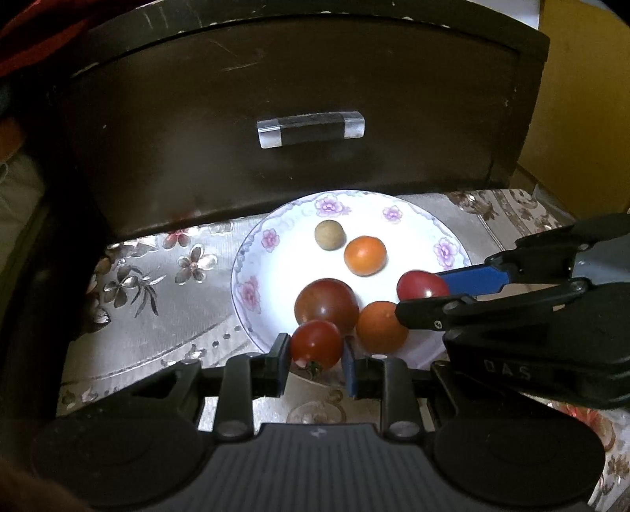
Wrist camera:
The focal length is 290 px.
If the white flowered plate @ [278, 258] were picked up and set down at the dark tomato @ [414, 283], it would have traveled across the image to the right.
The white flowered plate @ [278, 258] reaches the orange fruit @ [366, 253] after moving, by the camera's directions, 0.068 m to the right, 0.003 m up and 0.022 m back.
